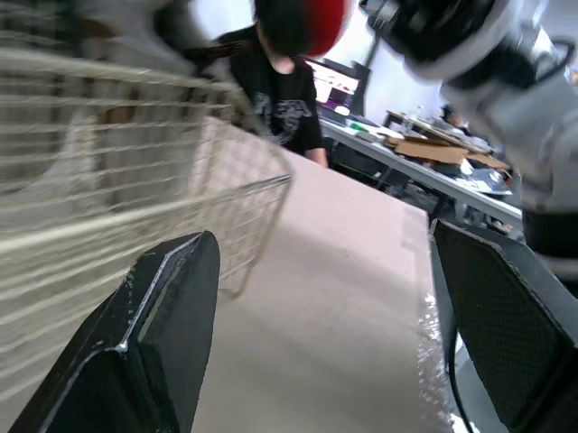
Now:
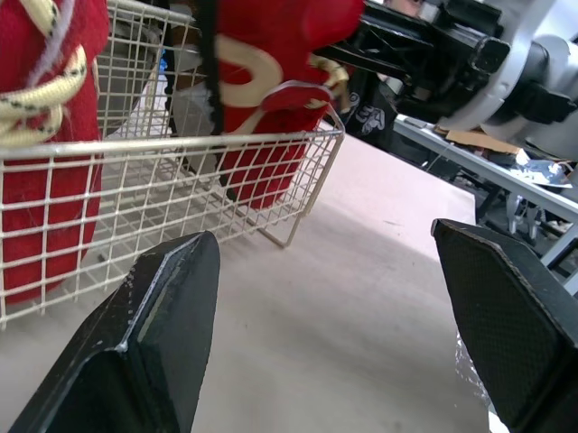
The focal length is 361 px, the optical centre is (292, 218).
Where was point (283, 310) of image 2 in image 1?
[236, 374]
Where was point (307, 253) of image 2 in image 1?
[261, 298]
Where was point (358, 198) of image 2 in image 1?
[312, 227]
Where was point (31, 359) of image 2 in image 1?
out of view
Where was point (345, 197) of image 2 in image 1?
[299, 227]
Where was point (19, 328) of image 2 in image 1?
out of view
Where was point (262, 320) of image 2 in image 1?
[213, 391]
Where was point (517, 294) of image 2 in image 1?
on the gripper
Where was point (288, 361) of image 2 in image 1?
out of view
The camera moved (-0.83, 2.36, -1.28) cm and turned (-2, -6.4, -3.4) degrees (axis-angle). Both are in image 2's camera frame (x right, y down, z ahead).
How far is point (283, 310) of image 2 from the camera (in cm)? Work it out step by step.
Match in image 1: (236, 374)
Lens distortion: small
Corrected for the turn = (236, 374) rotated by (2, 6.4, 3.4) degrees = (269, 355)
Parallax in y = 355 - 310 = 45 px
Pixels from centre = 355 - 218 = 137 px
Depth = (focal length * move down - pixels from centre * move ahead) / parallax = (361 * 2.36 - 137 * (-1.28)) / 45 = (851.96 - (-175.36)) / 45 = 1027.32 / 45 = 22.8 cm
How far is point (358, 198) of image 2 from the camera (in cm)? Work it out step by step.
Match in image 1: (312, 227)
Lens distortion: small
Corrected for the turn = (312, 227) rotated by (2, 6.4, 3.4) degrees = (353, 217)
Parallax in y = 217 - 198 = 19 px
Pixels from centre = 217 - 218 = -1 px
Depth = (focal length * move down - pixels from centre * move ahead) / parallax = (361 * 2.36 - (-1) * (-1.28)) / 19 = (851.96 - 1.28) / 19 = 850.68 / 19 = 44.8 cm
